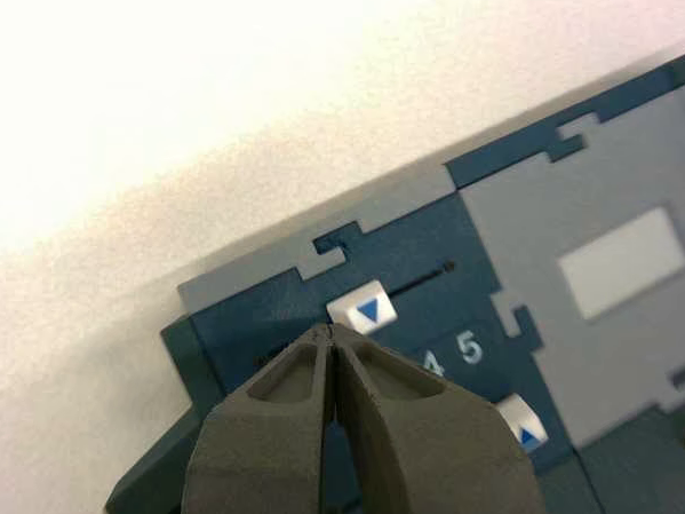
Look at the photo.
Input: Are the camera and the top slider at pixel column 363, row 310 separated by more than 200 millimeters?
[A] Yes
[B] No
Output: B
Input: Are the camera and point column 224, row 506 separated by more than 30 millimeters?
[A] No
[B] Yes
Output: B
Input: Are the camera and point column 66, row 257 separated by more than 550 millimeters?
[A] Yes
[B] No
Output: B
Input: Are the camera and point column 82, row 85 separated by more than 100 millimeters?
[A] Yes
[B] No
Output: A
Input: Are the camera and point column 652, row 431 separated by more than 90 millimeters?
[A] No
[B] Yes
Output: B
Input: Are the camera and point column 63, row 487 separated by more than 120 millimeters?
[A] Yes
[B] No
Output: A
